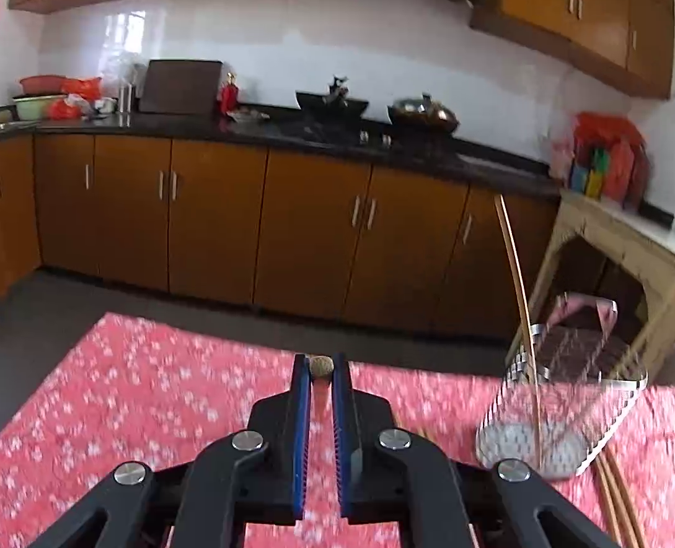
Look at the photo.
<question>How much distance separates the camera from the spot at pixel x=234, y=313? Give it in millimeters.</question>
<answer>1577 mm</answer>
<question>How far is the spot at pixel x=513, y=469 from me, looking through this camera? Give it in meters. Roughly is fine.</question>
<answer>0.07 m</answer>
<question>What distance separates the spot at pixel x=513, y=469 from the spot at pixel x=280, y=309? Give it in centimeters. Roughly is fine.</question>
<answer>152 cm</answer>
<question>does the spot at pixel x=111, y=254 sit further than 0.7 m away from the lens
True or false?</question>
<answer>true</answer>
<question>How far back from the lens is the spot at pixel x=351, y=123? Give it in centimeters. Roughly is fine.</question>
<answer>149 cm</answer>
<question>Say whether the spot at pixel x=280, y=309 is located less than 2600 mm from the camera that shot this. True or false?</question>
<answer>true</answer>
